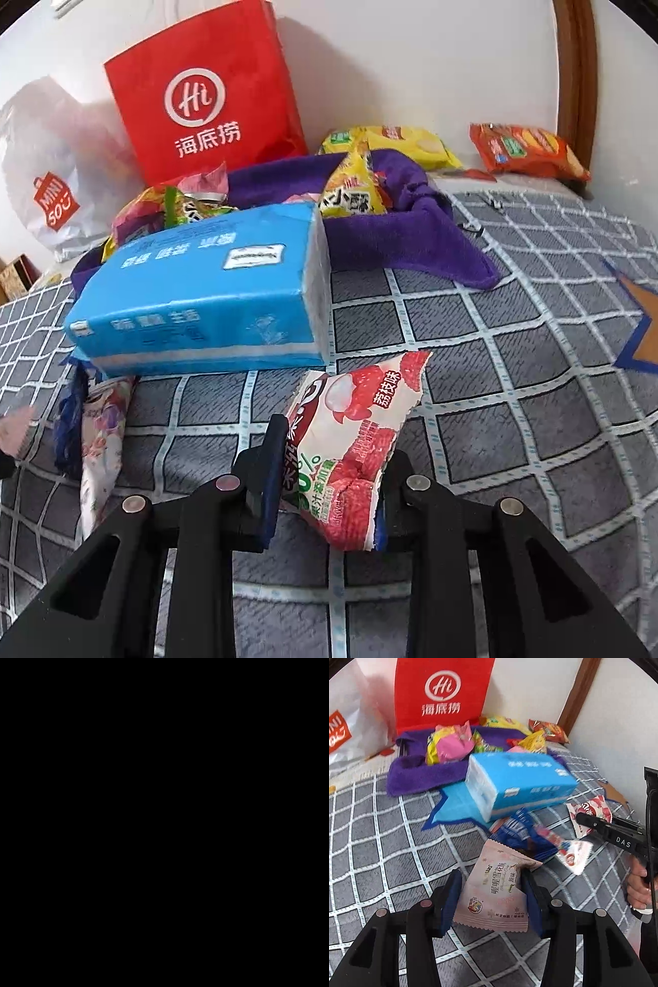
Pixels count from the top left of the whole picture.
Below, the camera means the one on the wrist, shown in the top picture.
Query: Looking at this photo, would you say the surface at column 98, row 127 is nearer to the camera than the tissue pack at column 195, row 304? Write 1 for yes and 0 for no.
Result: 0
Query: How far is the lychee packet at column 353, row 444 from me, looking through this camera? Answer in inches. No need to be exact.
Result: Estimated at 3 in.
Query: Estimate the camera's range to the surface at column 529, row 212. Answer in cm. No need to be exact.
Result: I'd estimate 24 cm.
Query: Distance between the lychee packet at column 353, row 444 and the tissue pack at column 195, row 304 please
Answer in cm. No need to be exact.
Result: Estimated: 9 cm.
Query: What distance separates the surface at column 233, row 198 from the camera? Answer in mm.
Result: I'd say 352 mm.
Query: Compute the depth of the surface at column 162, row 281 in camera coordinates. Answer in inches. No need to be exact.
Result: Somewhere near 5 in.
